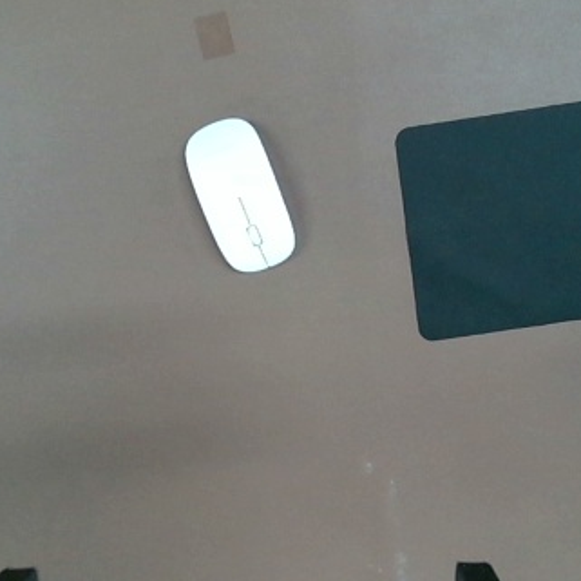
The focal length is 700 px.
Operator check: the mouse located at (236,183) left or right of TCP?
left
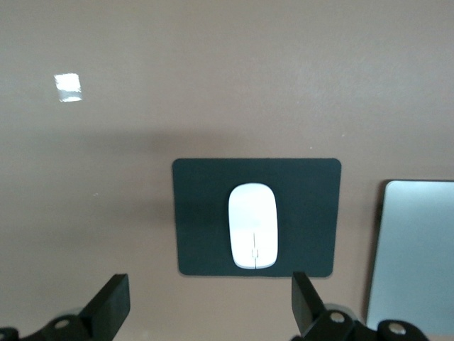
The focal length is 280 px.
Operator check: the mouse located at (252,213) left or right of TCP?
right
